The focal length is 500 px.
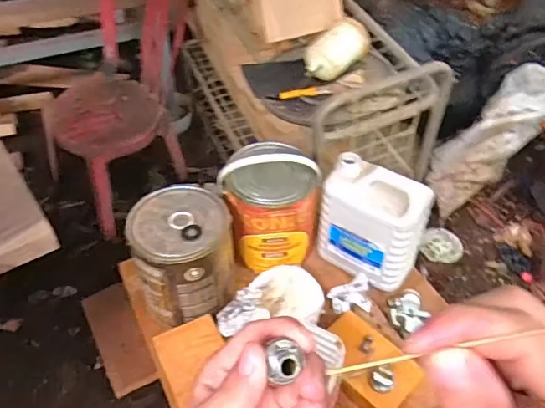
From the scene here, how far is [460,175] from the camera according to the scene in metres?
2.025

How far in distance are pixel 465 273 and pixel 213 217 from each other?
138.2 centimetres

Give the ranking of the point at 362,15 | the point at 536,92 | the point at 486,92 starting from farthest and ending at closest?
1. the point at 486,92
2. the point at 536,92
3. the point at 362,15

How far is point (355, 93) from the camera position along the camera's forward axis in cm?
99.3

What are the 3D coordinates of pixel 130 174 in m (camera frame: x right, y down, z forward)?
(-0.628, -0.131, 2.193)

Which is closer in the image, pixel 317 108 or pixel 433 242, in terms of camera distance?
pixel 317 108

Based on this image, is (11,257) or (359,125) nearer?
(11,257)

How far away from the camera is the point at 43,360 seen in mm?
1709

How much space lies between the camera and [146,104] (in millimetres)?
2232

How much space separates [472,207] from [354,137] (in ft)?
4.054

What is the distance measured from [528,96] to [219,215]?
169.5cm

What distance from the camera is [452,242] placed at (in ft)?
6.546

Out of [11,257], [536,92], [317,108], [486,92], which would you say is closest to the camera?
[11,257]

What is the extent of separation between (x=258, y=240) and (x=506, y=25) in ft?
7.245

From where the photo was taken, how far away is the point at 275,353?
0.802 ft

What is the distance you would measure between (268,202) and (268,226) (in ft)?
0.163

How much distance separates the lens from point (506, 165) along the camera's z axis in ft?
6.988

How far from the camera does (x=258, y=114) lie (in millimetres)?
1464

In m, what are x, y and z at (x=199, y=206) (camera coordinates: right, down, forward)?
(-0.122, 0.004, 0.833)

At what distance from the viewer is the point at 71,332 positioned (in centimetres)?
179.0

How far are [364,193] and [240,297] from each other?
0.916ft

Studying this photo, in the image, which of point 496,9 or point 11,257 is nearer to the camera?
point 11,257

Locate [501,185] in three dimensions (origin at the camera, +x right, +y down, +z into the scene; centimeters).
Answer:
(98.8, -8.1, 214.0)
